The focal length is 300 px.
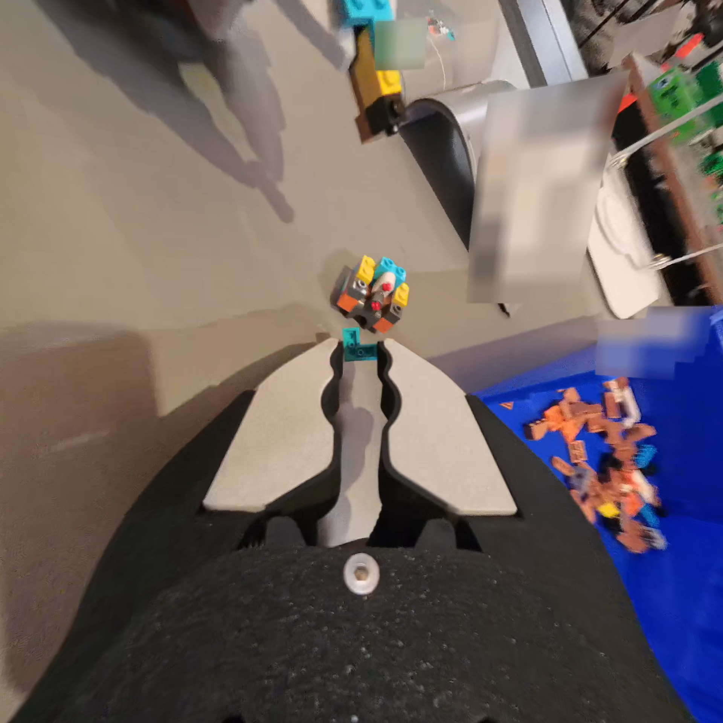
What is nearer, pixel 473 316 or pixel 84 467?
pixel 84 467

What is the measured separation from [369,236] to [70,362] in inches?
6.31

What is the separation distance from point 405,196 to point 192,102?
0.133m

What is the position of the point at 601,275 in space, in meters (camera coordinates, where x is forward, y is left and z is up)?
(0.336, -0.265, 0.095)

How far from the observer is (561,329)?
28.5 centimetres

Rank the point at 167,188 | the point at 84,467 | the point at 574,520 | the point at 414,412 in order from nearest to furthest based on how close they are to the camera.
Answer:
the point at 574,520
the point at 414,412
the point at 84,467
the point at 167,188

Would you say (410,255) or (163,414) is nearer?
(163,414)

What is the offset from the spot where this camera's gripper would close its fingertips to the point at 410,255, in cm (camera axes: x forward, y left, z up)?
(6.3, -3.4, 6.5)

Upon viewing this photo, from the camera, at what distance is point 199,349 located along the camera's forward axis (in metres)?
0.134

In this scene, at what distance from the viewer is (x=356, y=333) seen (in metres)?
0.143

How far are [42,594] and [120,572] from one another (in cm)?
8.6

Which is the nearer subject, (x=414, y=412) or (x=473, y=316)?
(x=414, y=412)

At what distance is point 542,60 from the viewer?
0.375 metres

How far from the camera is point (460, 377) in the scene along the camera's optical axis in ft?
0.686

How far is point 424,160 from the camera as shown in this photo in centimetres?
23.2

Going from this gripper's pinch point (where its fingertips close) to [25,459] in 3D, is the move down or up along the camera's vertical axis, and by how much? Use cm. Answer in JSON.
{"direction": "down", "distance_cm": 4.1}

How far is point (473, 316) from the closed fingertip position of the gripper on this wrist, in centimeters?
12.2

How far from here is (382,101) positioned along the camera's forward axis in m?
0.095

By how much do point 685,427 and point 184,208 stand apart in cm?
43.2

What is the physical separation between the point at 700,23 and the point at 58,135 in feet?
20.092

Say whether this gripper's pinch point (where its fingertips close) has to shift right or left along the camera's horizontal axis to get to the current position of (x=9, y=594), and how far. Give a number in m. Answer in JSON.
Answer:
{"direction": "left", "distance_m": 0.110}

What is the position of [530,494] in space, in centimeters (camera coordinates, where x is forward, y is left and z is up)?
(6.7, -3.7, -2.9)

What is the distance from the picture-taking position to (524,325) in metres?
0.257

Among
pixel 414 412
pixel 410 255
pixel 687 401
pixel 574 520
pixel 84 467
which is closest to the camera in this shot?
pixel 574 520

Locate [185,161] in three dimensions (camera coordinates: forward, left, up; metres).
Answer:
(0.147, 0.085, 0.096)

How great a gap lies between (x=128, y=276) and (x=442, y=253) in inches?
7.46

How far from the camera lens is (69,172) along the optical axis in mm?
123
